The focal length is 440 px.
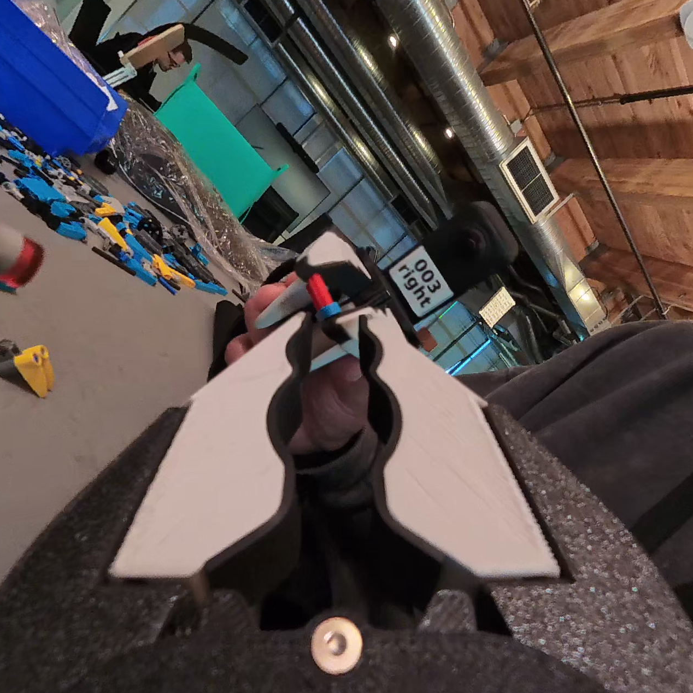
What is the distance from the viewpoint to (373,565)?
0.353 m

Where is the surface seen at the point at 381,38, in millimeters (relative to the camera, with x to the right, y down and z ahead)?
(378, -3279, 4841)

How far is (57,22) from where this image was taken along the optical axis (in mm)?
553

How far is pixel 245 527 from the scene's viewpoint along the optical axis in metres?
0.068

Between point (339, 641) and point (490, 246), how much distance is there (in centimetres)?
25.6

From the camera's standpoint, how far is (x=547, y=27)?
3538mm

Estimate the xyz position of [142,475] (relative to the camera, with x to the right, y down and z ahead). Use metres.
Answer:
(-0.036, 0.023, 0.077)

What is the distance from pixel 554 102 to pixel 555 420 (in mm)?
4499

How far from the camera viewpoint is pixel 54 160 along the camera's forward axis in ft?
1.665

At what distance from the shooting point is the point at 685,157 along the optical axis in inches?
133.25

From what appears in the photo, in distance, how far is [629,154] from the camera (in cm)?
379.1

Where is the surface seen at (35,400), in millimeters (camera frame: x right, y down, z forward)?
(-149, 27, 209)

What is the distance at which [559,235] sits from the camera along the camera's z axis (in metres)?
4.335

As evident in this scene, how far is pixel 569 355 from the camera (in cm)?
39.7
